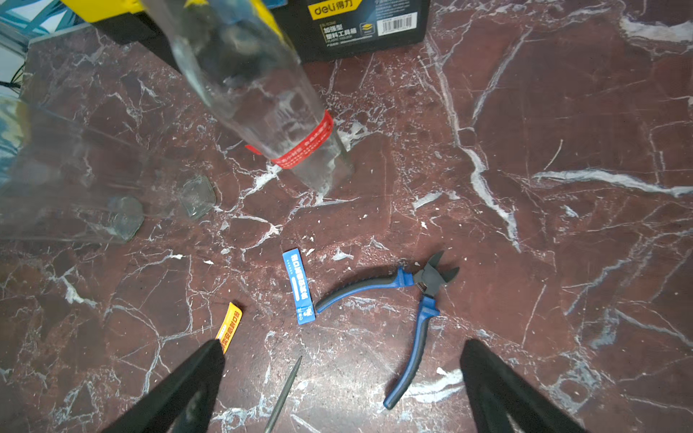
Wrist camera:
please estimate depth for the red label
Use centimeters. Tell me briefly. Approximately 17.6cm.
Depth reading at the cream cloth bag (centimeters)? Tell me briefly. No cream cloth bag in view, so I can't say.
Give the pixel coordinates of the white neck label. This image doesn't seem to have a white neck label in it.
